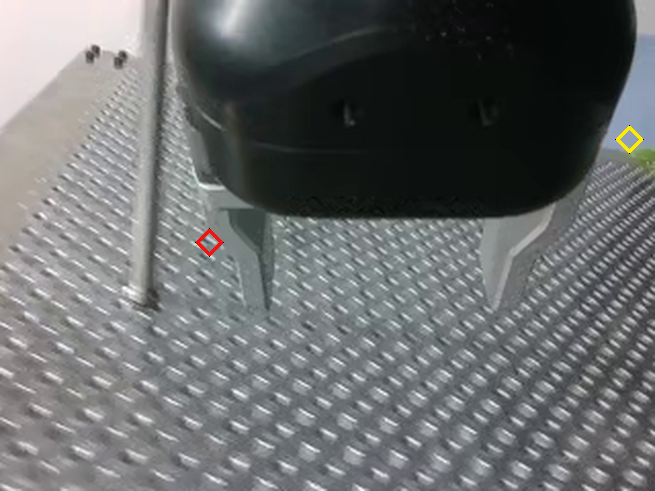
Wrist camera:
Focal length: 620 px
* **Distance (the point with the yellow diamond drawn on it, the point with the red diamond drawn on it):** 0.744 m
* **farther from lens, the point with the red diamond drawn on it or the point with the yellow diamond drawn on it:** the point with the yellow diamond drawn on it
